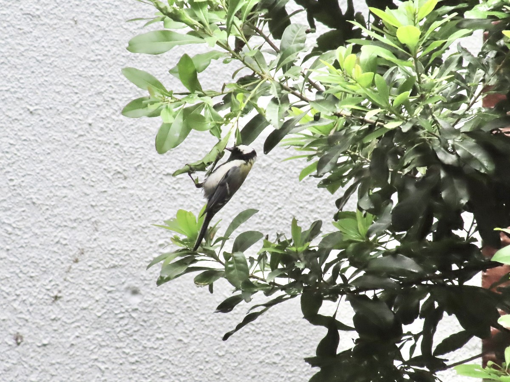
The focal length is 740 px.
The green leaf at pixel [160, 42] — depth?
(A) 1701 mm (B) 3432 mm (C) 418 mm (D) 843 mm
D
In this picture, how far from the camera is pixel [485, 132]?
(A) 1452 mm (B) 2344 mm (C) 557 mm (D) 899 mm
D
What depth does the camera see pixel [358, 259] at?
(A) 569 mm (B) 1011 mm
B
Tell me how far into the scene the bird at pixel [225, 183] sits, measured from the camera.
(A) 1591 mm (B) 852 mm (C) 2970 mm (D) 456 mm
B
